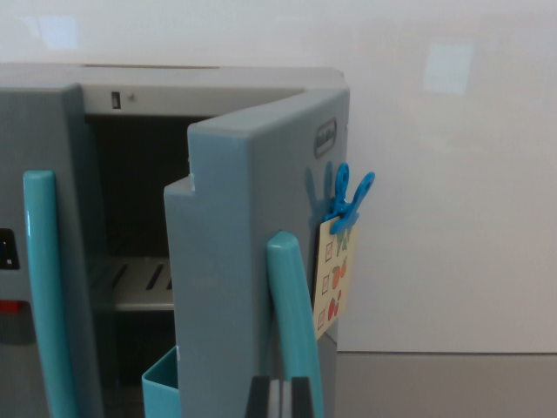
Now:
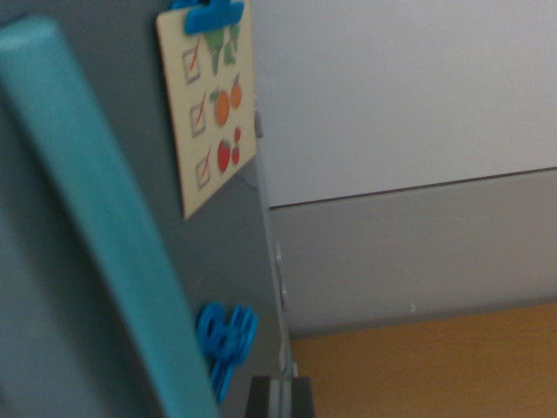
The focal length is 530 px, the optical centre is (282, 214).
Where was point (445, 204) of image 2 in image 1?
[469, 369]
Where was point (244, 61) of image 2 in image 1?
[350, 248]
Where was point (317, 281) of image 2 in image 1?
out of view
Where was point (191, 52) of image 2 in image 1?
[330, 244]
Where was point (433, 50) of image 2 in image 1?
[464, 242]
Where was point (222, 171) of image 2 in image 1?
[329, 319]
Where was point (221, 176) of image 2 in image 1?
[328, 322]
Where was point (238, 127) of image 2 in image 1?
[340, 290]
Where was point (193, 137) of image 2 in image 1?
[322, 294]
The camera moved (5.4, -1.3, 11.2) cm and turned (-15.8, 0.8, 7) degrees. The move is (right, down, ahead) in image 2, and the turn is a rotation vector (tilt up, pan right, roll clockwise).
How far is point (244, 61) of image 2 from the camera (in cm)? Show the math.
Same point in image 1: (350, 248)
Lens distortion: small
Without the rotation = (350, 248) rotated by (15.8, -0.8, -7) degrees = (339, 92)
Shift in x = 339 − 244 = 95 px
Pixels from centre = 339 − 282 = 57 px
Depth = (focal length × move right − pixels from centre × move ahead) / shift = (530 × 5.4 − 57 × 11.2) / 95 = (2862 − 638.4) / 95 = 2223.6 / 95 = 23.4 cm
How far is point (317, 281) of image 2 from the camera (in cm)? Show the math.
Same point in image 1: out of view, so can't triangulate
Depth by eye ≈ 57.8 cm
